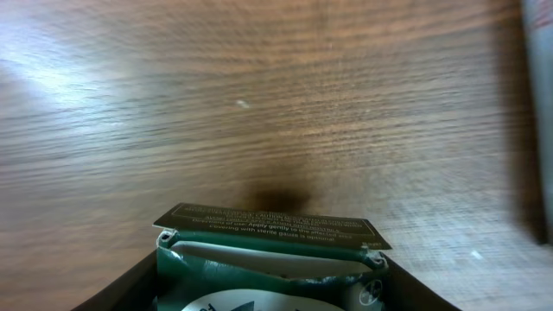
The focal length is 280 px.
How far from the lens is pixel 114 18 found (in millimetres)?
105

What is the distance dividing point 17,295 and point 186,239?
0.126m

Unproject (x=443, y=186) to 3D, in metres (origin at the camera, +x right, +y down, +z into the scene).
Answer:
(0.071, 0.013, 0.116)

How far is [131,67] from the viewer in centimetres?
10.9

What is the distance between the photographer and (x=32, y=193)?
0.398 ft

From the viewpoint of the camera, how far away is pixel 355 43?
4.11 inches

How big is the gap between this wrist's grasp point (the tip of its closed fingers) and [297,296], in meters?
0.030

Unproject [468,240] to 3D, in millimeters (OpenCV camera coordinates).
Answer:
(85, 38, 121)

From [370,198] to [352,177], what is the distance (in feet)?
0.039

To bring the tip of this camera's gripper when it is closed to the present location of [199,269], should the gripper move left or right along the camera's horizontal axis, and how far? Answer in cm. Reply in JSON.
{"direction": "left", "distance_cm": 1.8}

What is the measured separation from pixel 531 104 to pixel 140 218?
166 mm

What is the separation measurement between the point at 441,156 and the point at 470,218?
3.2 centimetres

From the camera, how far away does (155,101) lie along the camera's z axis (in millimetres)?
111

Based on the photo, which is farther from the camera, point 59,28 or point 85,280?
point 85,280

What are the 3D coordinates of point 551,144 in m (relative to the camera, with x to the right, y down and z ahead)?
(0.106, -0.004, 0.106)

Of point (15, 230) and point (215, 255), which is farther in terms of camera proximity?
point (15, 230)

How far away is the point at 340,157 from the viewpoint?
0.114 meters

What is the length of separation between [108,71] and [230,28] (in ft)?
0.167

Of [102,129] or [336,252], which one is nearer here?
[336,252]

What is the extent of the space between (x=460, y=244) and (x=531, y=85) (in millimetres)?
70

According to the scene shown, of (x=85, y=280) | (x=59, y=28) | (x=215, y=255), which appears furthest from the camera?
(x=85, y=280)

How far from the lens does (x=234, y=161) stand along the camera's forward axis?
11.6 cm

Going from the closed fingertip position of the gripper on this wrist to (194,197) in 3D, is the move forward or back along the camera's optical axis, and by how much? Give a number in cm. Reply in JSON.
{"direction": "forward", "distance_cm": 2.5}

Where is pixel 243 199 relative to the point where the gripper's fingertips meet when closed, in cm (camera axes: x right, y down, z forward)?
(-1.3, -1.6, 2.5)

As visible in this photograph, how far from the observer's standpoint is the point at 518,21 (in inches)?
3.98

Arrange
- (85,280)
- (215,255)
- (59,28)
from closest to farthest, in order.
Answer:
(215,255) → (59,28) → (85,280)

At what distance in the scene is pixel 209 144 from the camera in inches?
4.51
